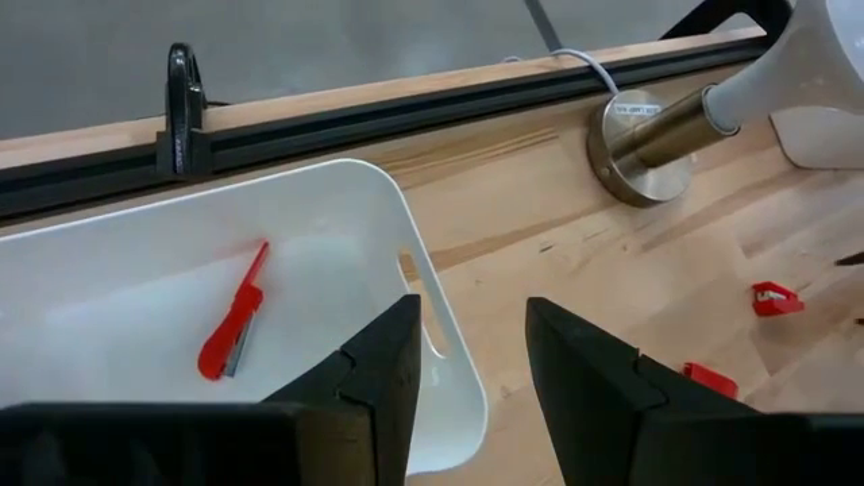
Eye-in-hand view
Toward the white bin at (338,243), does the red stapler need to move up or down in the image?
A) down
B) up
B)
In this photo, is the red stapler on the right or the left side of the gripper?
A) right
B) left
B)
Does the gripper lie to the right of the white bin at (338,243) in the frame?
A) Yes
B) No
A)
